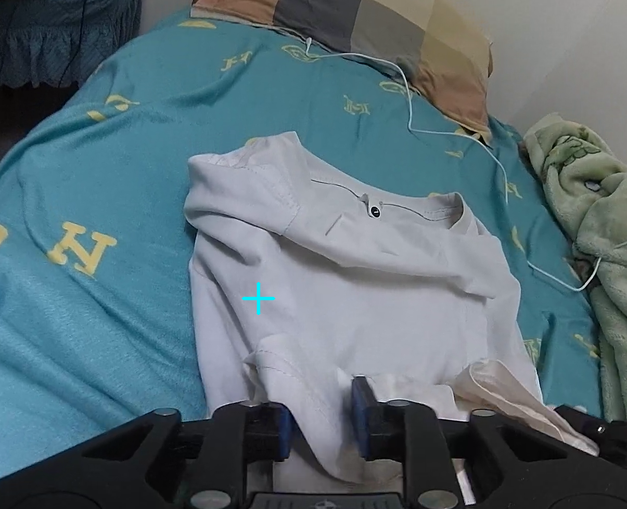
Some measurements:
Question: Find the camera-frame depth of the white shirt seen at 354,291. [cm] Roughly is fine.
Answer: 24 cm.

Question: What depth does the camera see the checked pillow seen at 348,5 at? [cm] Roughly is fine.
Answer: 72 cm.

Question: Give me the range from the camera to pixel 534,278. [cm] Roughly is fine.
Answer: 48 cm.

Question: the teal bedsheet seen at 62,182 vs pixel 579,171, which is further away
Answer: Pixel 579,171.

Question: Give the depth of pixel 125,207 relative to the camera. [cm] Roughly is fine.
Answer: 25 cm.

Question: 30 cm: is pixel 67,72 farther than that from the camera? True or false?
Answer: True.

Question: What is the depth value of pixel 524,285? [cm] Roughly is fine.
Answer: 43 cm.

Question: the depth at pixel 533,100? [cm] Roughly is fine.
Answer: 117 cm.

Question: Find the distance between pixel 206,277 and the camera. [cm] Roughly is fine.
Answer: 22 cm.

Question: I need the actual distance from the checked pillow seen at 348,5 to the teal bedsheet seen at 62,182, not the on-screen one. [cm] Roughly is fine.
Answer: 74 cm.

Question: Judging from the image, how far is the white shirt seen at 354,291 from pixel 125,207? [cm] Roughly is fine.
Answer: 17 cm.

